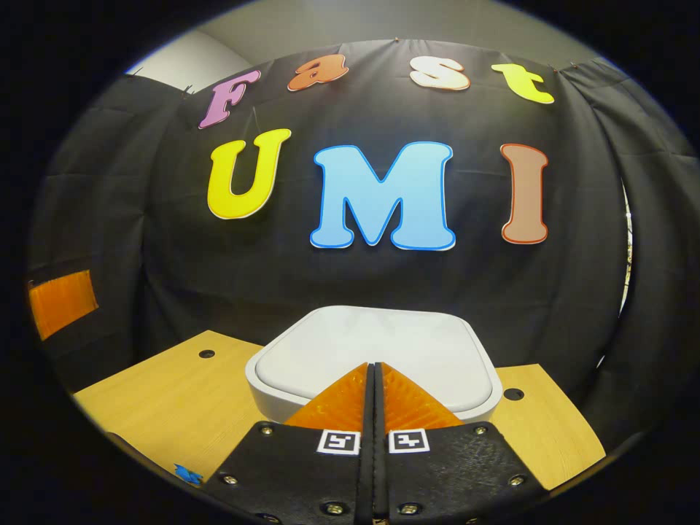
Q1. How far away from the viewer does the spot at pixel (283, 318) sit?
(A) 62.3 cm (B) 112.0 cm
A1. A

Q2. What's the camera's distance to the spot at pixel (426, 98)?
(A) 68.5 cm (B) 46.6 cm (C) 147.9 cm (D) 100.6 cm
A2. B

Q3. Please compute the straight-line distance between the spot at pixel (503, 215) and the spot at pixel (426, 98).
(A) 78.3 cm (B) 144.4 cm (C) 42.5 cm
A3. C

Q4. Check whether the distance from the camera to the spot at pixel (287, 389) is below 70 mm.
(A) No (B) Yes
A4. A

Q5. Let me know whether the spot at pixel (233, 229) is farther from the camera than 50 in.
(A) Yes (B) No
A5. B

